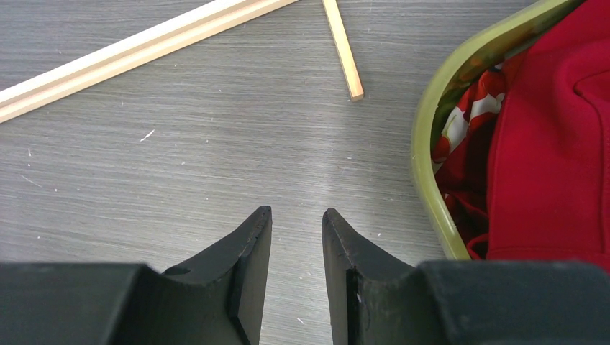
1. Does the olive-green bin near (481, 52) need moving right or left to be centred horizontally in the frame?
left
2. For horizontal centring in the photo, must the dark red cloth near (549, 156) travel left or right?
left
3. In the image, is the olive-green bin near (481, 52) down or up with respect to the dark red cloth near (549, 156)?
up
